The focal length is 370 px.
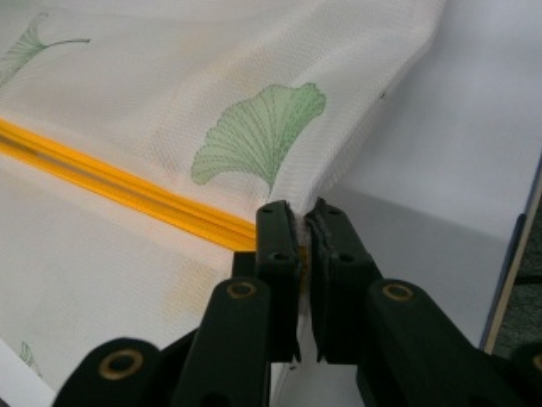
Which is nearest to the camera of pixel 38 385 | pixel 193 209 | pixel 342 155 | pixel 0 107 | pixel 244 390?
pixel 244 390

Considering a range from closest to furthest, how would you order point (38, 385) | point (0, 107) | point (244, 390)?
1. point (244, 390)
2. point (38, 385)
3. point (0, 107)

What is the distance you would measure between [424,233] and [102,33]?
17.4 centimetres

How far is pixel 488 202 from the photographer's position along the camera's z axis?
10.7cm

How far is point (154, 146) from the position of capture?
0.139 meters

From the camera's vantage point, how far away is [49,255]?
0.521 ft

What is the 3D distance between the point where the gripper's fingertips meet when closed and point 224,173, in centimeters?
2.7

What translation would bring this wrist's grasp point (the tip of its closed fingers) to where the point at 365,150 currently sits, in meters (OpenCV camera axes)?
(0.020, -0.021, -0.010)

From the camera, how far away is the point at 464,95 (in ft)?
0.376

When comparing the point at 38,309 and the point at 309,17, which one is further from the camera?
the point at 38,309

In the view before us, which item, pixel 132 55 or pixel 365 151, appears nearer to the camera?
pixel 365 151

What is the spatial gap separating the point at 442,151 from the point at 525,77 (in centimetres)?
3.2

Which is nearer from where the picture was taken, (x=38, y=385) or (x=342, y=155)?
(x=342, y=155)

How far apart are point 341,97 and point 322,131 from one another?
12mm

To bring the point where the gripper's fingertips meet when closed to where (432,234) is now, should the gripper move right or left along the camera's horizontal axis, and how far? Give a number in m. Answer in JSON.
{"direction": "right", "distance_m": 0.042}

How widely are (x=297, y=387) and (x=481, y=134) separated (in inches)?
3.54

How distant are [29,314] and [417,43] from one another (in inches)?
7.38

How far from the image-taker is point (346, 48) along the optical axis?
0.111m

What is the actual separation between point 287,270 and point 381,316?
0.019 meters

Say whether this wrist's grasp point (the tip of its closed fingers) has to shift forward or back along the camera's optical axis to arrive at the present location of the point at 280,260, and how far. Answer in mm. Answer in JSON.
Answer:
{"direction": "back", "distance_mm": 40}

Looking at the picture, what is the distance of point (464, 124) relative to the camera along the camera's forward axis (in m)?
0.113

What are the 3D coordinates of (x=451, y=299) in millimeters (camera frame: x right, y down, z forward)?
(51, 27, 106)

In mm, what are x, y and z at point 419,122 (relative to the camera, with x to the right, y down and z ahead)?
(47, -25, 117)

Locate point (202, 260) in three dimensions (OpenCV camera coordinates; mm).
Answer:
(-22, 18, 118)

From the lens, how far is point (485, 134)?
0.110 metres

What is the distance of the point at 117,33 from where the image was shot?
0.176m

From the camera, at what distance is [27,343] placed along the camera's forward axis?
15.4 centimetres
